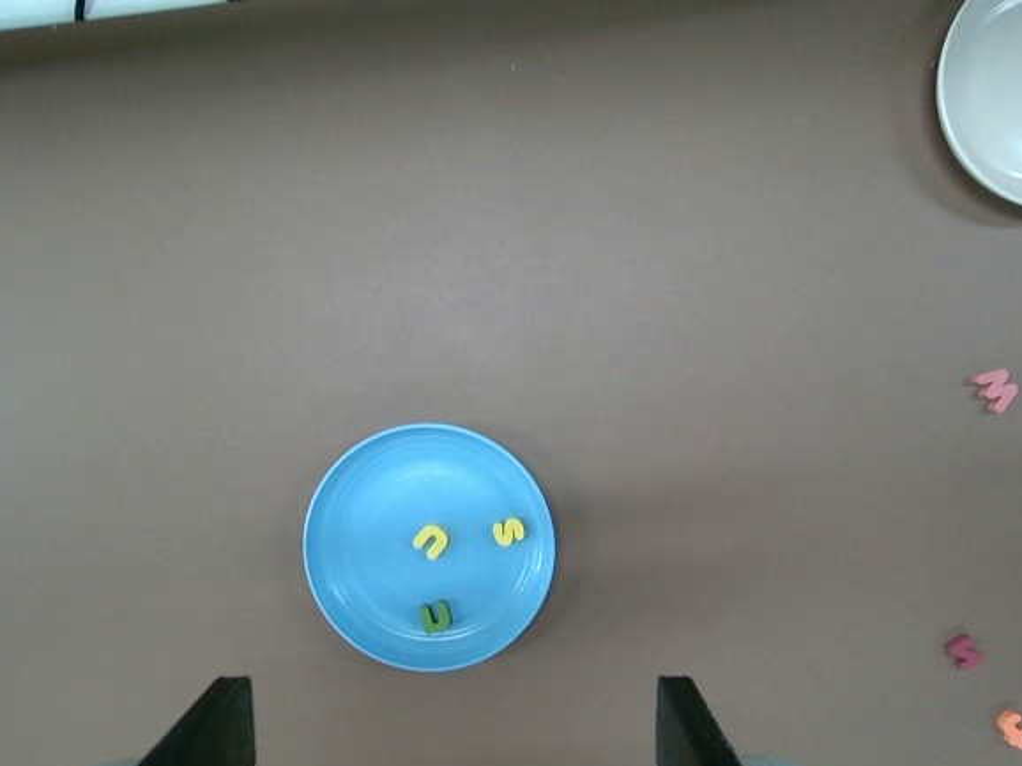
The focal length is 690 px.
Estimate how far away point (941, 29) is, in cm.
53.2
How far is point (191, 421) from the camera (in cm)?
55.4
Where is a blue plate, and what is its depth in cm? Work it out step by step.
Pixel: (414, 476)
Edges: (305, 548), (554, 548)
Apparent size = 554 - 305 = 249 px
Real size ≈ 19.6 cm
Depth = focal length × real size / apparent size = 690 × 19.6 / 249 = 54.3 cm
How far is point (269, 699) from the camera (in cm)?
56.9
